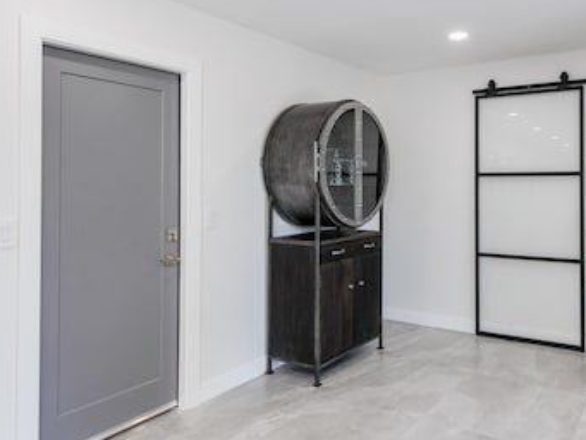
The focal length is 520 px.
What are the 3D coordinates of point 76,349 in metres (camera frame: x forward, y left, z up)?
(2.93, 1.05, -0.64)

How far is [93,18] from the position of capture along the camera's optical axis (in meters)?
2.78

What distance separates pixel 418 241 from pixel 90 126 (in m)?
3.08

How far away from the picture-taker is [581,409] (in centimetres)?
291

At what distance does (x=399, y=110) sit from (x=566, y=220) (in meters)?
1.89

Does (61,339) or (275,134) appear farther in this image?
(275,134)

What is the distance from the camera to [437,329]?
4758mm

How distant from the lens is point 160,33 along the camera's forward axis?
3.07m

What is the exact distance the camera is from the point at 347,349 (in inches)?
150

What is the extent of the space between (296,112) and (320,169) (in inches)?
21.7

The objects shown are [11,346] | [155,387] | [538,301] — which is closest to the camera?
[11,346]

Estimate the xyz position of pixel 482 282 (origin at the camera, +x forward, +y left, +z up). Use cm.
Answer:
(446, -170, -57)

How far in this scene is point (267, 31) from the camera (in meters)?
3.68

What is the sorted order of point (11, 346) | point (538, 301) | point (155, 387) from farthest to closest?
point (538, 301)
point (155, 387)
point (11, 346)

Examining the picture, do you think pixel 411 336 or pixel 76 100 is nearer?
pixel 76 100

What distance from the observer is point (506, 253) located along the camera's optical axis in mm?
4282

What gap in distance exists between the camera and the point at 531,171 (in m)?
4.07

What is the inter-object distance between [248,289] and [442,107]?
2.43 m

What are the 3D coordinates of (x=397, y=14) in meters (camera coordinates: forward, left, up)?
(3.13, -0.67, 1.31)

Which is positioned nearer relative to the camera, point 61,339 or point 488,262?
point 61,339

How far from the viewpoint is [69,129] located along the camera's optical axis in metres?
2.81

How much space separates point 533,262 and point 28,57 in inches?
148

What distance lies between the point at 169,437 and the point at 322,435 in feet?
2.66
